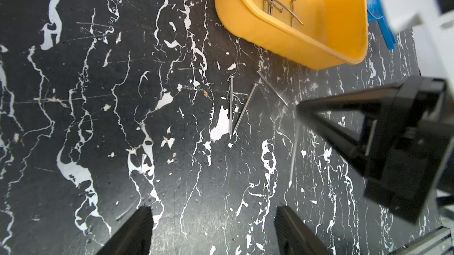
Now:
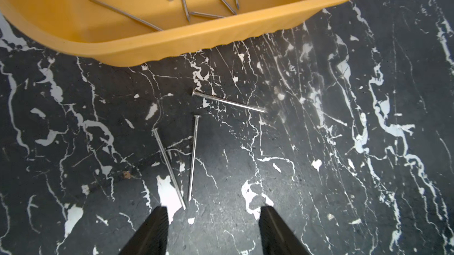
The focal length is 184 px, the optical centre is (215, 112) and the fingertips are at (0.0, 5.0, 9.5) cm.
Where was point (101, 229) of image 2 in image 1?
[178, 118]
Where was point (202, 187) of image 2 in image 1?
[242, 128]
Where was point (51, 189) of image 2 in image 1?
[160, 74]
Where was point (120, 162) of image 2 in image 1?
[205, 84]
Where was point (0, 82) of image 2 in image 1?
out of view
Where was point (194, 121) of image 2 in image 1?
[253, 86]
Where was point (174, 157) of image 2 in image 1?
[234, 100]
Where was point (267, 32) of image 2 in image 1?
[302, 63]
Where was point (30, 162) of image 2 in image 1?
[156, 50]
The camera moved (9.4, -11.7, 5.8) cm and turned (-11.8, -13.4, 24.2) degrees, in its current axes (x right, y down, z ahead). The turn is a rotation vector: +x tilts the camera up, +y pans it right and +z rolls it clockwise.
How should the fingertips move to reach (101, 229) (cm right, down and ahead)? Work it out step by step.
Same point in image 1: (178, 118)
Lens distortion: small
Without the rotation = (178, 118) rotated by (11.8, 13.4, -24.2) degrees = (218, 87)
Shift in y = 87 - 229 = -142 px
Pixels from centre = 87 - 112 = -25 px
Depth = (focal length * move down - pixels from centre * move ahead) / shift = (184 * (-11.7) - (-25) * 5.8) / (-142) = (-2152.8 - (-145)) / (-142) = -2007.8 / (-142) = 14.1 cm
Right of the camera ~ -8.7 cm
Down from the camera ~ 8.5 cm
Offset = (right, down, depth) - fingertips = (-8.7, 8.5, 14.1) - (0.0, 5.0, 9.5) = (-8.7, 3.5, 4.6) cm
Between the fingers? no
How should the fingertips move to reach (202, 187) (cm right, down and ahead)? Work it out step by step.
Same point in image 1: (242, 128)
Lens distortion: small
Without the rotation = (242, 128) rotated by (11.8, 13.4, -24.2) degrees = (284, 68)
Shift in y = 68 - 187 = -119 px
Pixels from centre = 68 - 112 = -44 px
Depth = (focal length * move down - pixels from centre * move ahead) / shift = (184 * (-11.7) - (-44) * 5.8) / (-119) = (-2152.8 - (-255.2)) / (-119) = -1897.6 / (-119) = 15.9 cm
Right of the camera ~ -1.1 cm
Down from the camera ~ 6.1 cm
Offset = (right, down, depth) - fingertips = (-1.1, 6.1, 15.9) - (0.0, 5.0, 9.5) = (-1.1, 1.1, 6.4) cm
Between the fingers? no
